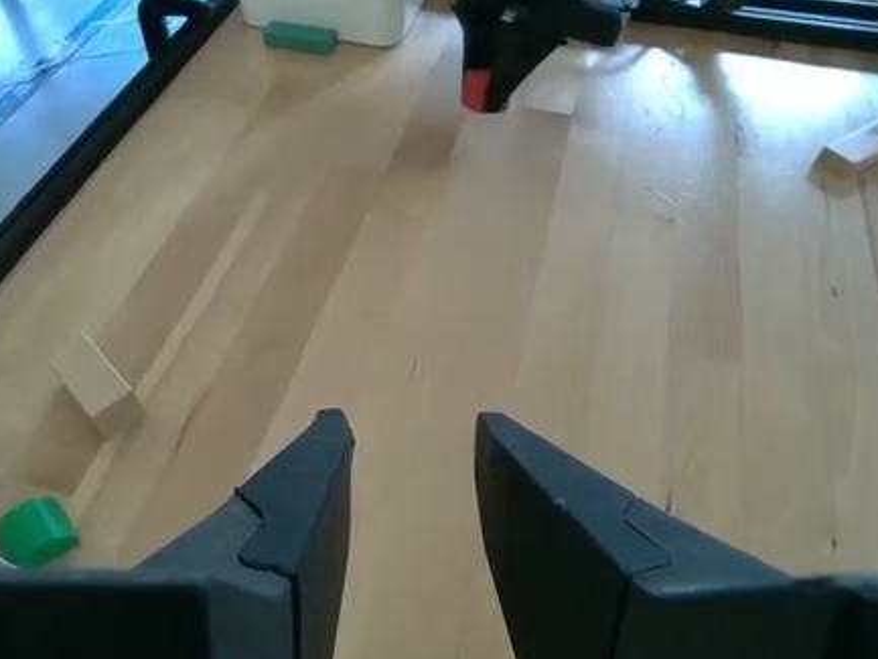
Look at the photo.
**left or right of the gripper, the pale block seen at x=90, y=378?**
left

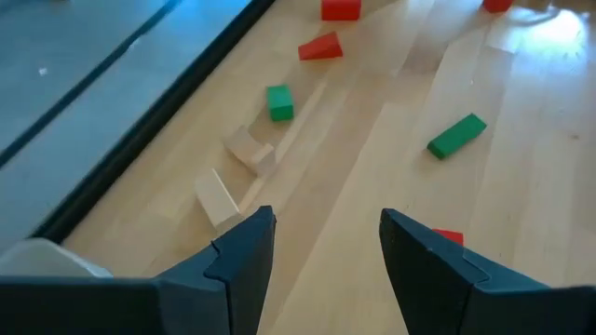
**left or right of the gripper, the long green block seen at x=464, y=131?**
right

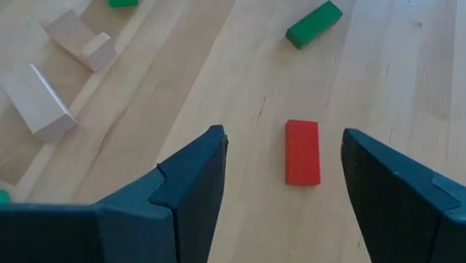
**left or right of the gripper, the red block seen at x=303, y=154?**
right

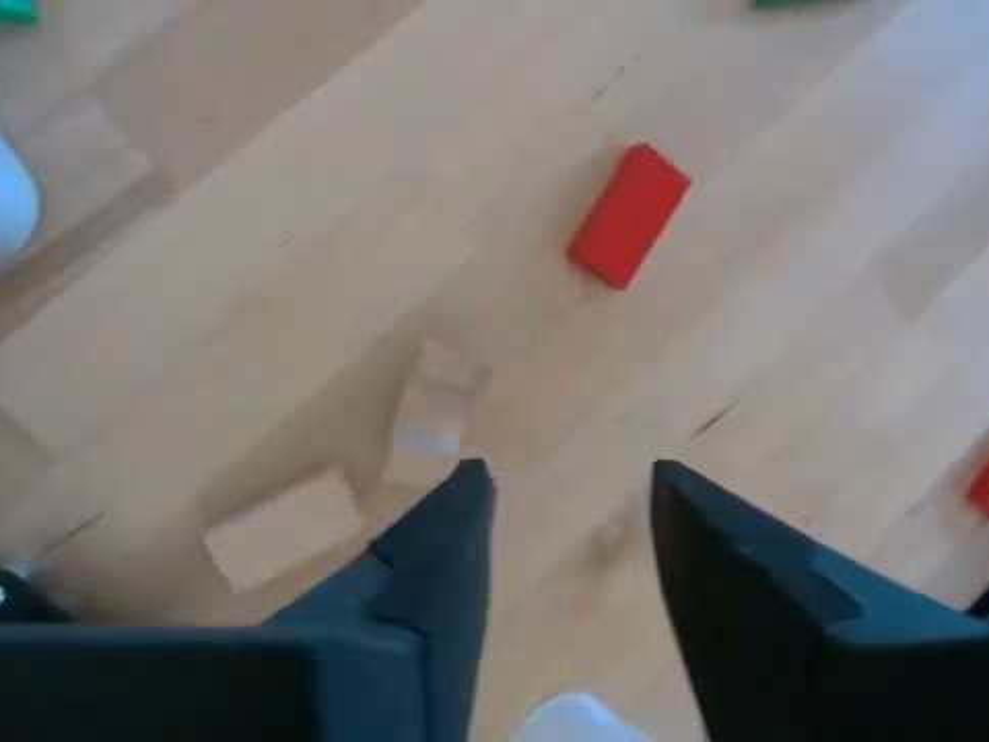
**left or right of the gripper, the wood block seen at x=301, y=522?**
left

